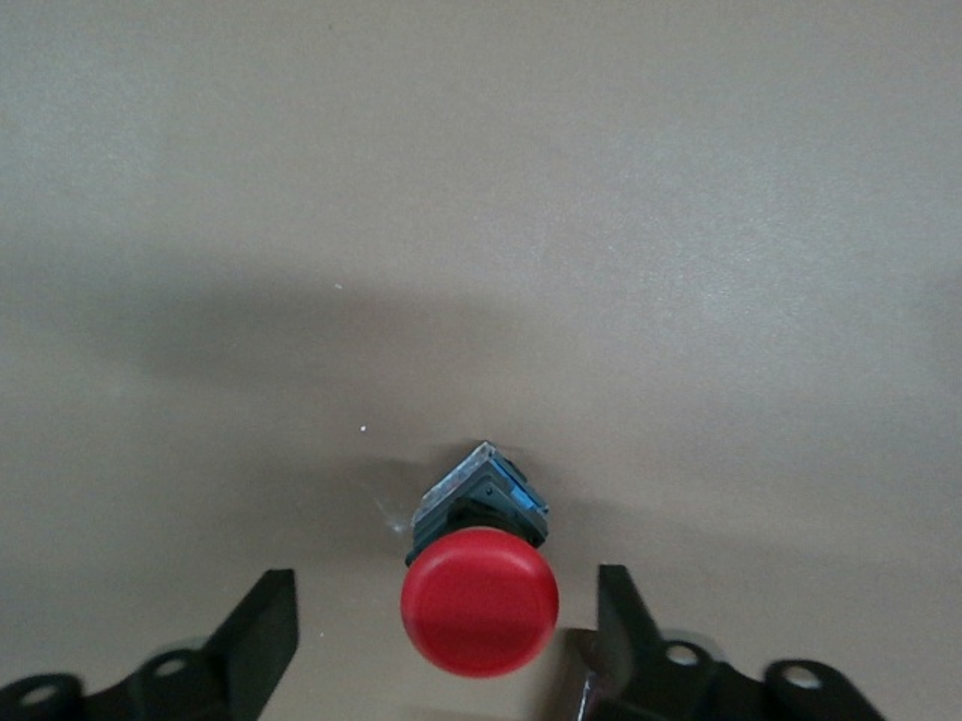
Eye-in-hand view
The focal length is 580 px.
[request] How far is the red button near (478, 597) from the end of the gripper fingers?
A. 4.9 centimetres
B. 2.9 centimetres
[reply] B. 2.9 centimetres
